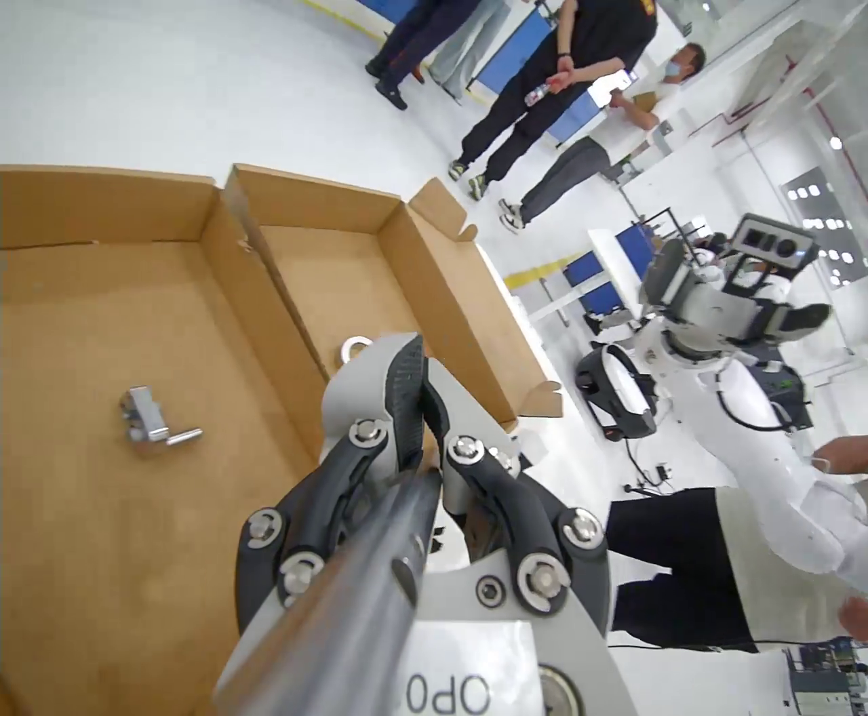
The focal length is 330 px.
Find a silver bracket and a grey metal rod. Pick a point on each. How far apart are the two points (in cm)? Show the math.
Silver bracket: pixel (145, 423), depth ≈ 18.5 cm
Grey metal rod: pixel (379, 575), depth ≈ 5.9 cm
Offset in the image plane ≈ 15.6 cm
Depth offset = 18.5 - 5.9 = 12.6 cm
Total distance = √(offset in the image plane² + depth offset²) = √(15.6² + 12.6²) = 20.1 cm
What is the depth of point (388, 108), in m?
2.10
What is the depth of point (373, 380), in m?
0.10
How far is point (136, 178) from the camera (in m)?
0.20
